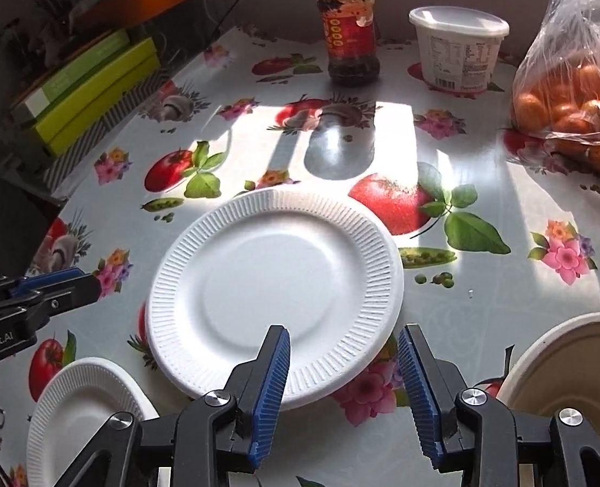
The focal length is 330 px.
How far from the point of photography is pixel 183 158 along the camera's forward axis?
0.35m

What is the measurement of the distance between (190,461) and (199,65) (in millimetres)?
536

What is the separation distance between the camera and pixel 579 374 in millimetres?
117

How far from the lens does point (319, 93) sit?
375 mm

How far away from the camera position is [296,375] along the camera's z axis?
0.551ft

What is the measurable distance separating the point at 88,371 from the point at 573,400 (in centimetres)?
32.3

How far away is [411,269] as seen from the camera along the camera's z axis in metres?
0.21

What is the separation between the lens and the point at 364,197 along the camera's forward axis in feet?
0.84

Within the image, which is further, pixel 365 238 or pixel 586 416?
pixel 365 238

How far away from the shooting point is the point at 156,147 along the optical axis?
1.278 ft

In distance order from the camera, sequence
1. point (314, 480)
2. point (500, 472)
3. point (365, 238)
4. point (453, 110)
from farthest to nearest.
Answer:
1. point (453, 110)
2. point (365, 238)
3. point (314, 480)
4. point (500, 472)

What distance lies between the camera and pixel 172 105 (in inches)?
16.89

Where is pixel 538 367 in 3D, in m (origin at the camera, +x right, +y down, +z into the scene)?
(0.105, 0.056, 0.113)

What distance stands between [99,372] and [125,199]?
20.7 cm

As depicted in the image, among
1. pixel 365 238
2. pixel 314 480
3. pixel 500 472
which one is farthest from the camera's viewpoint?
pixel 365 238

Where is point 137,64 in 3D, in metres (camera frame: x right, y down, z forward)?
(-0.307, -0.323, 0.492)

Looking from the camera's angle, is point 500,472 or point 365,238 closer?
point 500,472

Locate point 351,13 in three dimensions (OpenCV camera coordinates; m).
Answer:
(0.047, -0.250, 0.295)

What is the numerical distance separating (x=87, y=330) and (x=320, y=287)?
211 mm

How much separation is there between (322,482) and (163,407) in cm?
11.3

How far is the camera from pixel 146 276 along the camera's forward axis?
262 millimetres

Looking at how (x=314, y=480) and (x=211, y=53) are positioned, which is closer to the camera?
(x=314, y=480)

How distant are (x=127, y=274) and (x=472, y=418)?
28.4cm
